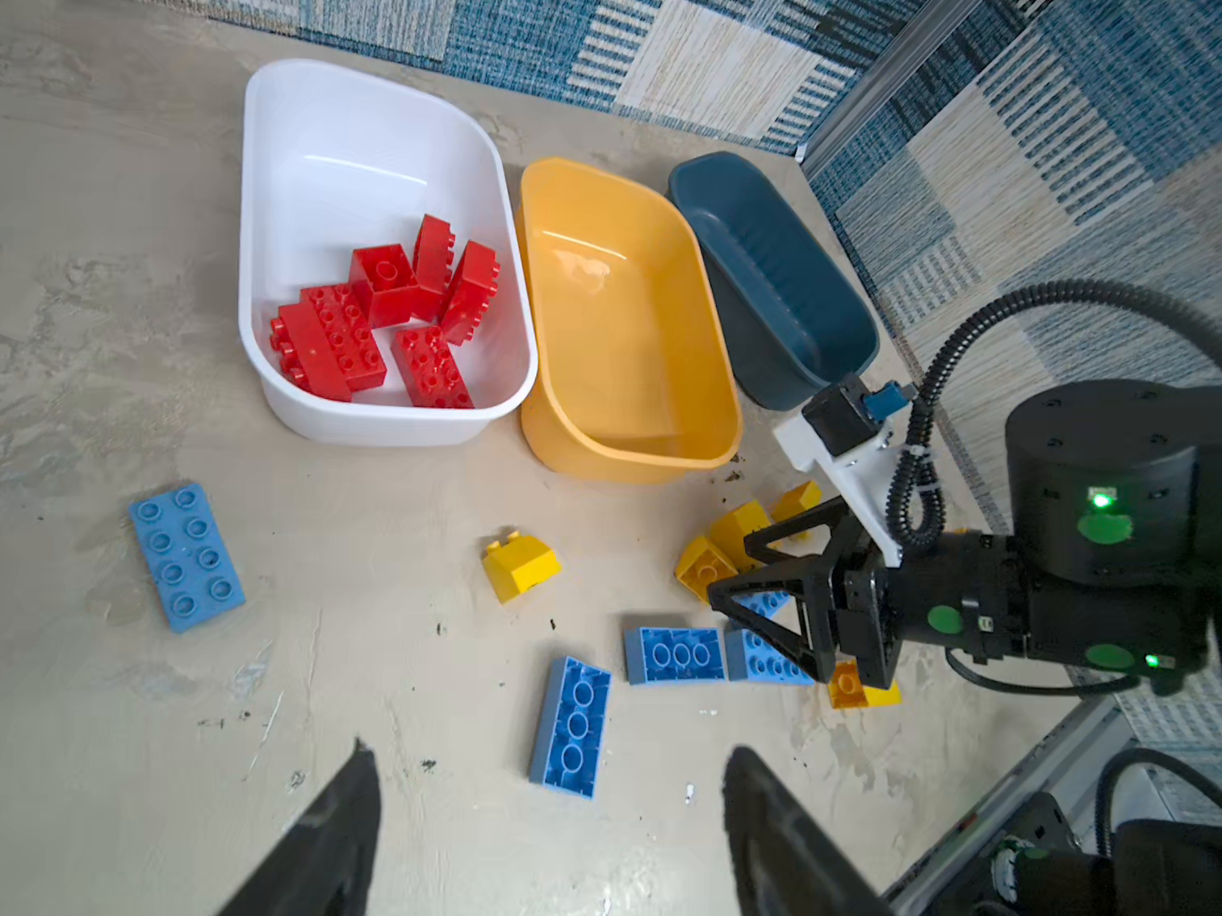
Length of the flat blue lego at x=187, y=557 (longest side)?
1) 273 millimetres
2) 133 millimetres
3) 64 millimetres
Answer:
3
